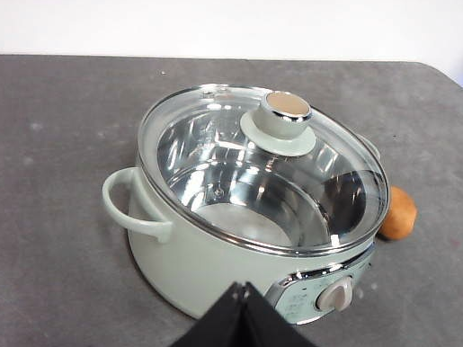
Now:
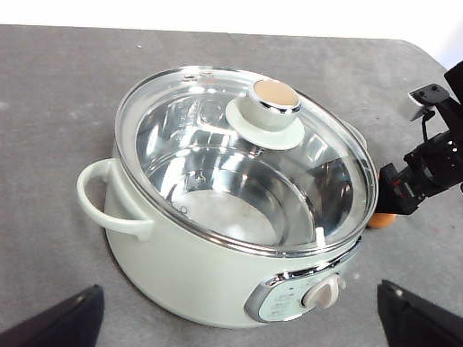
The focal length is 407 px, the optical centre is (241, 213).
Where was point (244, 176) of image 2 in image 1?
[261, 189]
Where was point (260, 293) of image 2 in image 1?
[274, 293]
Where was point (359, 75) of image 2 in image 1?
[375, 96]
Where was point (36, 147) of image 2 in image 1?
[66, 164]
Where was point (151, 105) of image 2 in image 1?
[171, 120]
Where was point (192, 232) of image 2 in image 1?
[210, 232]
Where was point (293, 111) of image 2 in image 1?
[304, 119]
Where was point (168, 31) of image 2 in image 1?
[190, 59]
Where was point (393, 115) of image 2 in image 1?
[410, 133]
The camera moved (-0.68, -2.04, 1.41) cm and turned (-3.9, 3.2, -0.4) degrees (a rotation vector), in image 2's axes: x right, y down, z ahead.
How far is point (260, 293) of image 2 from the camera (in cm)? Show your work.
Same point in image 1: (274, 293)
Lens distortion: small
With the camera's turn undone = (274, 293) rotated by (3.9, -3.2, 0.4) degrees = (251, 265)
Parallax in y = 265 - 293 = -28 px
Pixels from centre = 265 - 213 = 52 px
Depth = (focal length × move down - pixels from centre × move ahead) / parallax = (407 × (-2.04) - 52 × 1.41) / (-28) = (-830.28 - 73.32) / (-28) = -903.6 / (-28) = 32.3 cm
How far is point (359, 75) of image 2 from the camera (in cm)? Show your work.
Same point in image 1: (375, 96)
Lens distortion: small
With the camera's turn undone = (375, 96) rotated by (3.9, -3.2, 0.4) degrees = (354, 68)
Parallax in y = 68 - 75 = -7 px, too small to triangulate
Depth ≈ 85.0 cm
